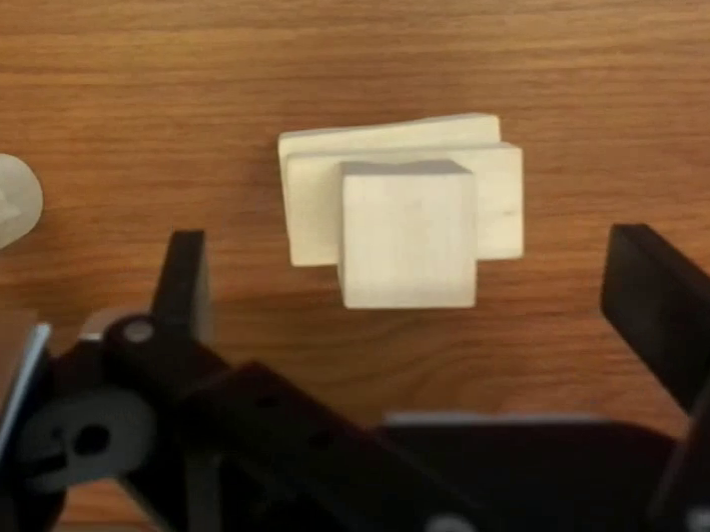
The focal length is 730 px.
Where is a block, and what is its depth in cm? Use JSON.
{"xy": [408, 243], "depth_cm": 18.7}
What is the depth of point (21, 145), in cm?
24.6
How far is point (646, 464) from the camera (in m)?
0.090
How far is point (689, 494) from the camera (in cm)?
7.5
